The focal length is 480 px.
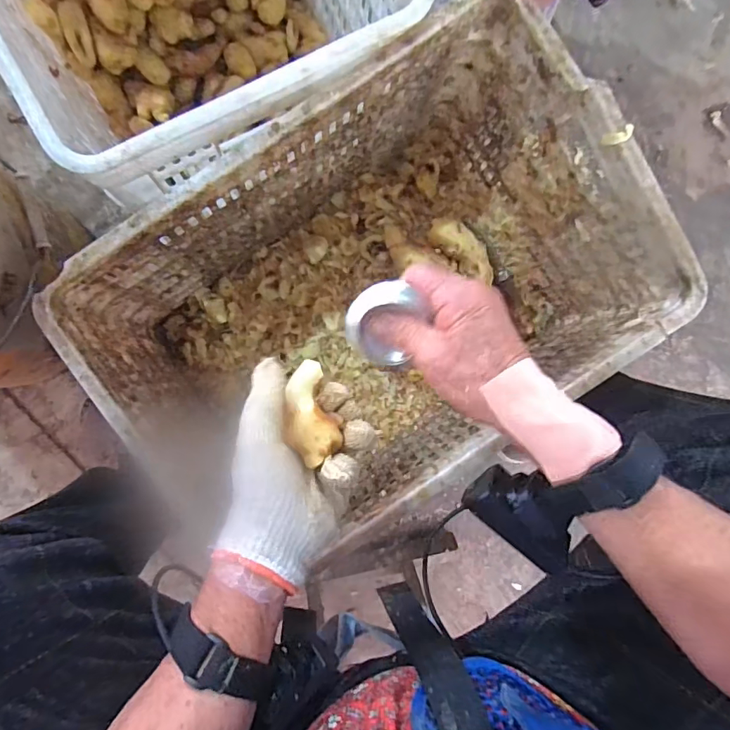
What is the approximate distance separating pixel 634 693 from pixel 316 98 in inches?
20.15

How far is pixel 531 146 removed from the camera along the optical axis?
541 millimetres

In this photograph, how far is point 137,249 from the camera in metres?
0.436

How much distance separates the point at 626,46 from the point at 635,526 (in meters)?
0.789

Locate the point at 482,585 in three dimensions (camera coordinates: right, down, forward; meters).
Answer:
(0.176, 0.342, 0.727)

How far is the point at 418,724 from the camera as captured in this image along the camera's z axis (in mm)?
285

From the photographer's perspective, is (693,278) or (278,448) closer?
(278,448)

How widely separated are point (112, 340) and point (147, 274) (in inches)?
3.12

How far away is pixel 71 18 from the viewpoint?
556mm

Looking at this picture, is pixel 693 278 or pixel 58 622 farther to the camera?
pixel 693 278

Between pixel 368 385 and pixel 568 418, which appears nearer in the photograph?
pixel 568 418

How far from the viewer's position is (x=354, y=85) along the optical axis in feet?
1.415

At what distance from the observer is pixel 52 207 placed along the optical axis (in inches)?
22.72

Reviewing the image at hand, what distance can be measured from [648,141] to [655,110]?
1.87 inches

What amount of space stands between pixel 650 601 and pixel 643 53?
2.667 feet

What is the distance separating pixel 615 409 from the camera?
475mm

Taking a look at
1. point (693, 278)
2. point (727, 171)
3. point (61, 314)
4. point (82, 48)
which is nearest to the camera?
point (61, 314)

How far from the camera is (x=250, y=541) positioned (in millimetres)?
286

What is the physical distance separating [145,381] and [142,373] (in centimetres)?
1.3

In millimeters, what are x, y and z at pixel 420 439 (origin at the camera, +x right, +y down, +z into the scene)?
(61, 89, 552)

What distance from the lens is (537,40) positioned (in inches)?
17.72

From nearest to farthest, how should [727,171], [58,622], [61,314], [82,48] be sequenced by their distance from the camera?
[58,622] → [61,314] → [82,48] → [727,171]

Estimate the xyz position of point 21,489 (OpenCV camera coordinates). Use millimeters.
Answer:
(-507, 185, 657)
